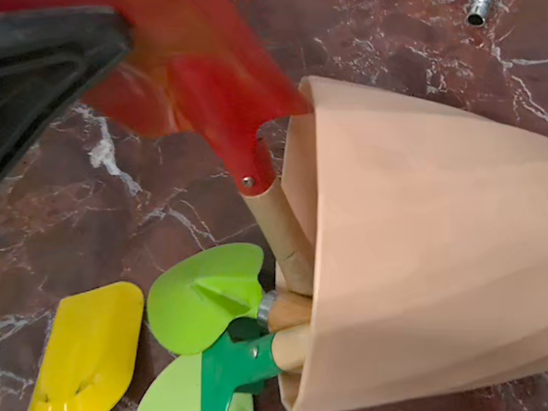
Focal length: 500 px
**Guess how far the surface at [153, 312] is from the lens.
[1] 342 millimeters [2] 201 millimeters**
[1] 342 millimeters

**Under 100 millimeters from the camera, the surface at [238, 134]?
[1] No [2] Yes**
[1] No

**Depth comparison between the surface at [231, 40] and the surface at [88, 142]: which is farther?
[1] the surface at [231, 40] [2] the surface at [88, 142]**
[2] the surface at [88, 142]

